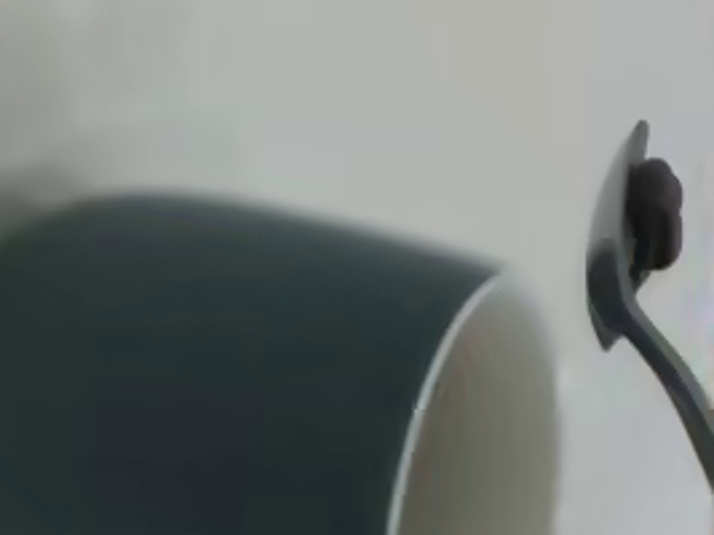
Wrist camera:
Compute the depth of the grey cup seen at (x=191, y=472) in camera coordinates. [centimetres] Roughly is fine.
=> 24
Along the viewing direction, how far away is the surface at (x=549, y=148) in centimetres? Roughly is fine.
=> 56
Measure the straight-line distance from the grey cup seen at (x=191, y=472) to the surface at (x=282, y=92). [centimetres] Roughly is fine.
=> 16
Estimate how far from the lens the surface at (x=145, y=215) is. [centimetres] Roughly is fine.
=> 27
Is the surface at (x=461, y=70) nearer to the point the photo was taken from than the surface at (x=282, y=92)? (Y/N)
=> N
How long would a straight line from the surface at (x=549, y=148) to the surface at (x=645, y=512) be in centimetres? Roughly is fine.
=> 23
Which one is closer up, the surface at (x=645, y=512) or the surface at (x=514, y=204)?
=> surface at (x=514, y=204)
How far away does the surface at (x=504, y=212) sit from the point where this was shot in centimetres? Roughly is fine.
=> 52
